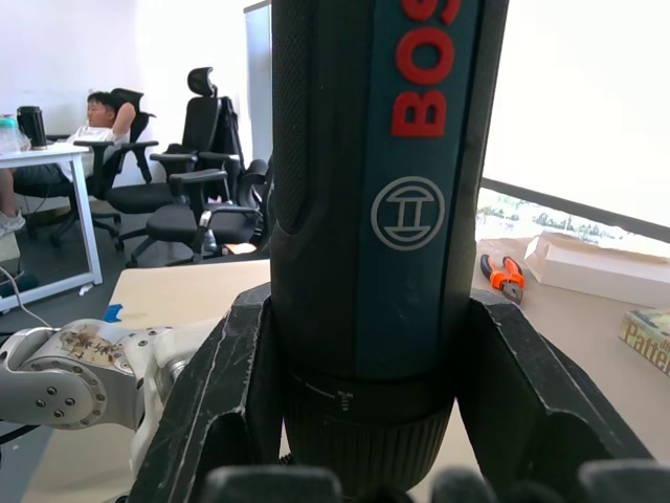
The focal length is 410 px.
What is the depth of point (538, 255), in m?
0.623
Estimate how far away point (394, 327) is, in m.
0.068
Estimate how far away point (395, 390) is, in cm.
7.3
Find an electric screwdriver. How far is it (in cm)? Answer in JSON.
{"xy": [384, 83], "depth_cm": 5.7}
